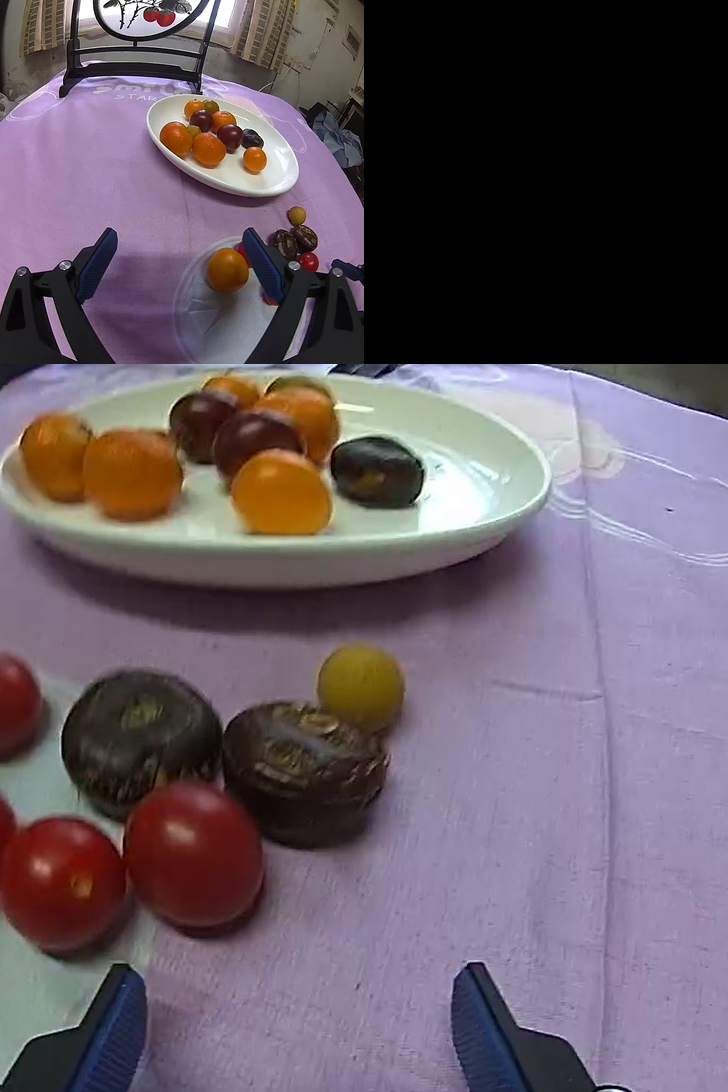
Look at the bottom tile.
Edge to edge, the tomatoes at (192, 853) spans 3.0 centimetres.
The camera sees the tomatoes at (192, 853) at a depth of 13.3 centimetres.
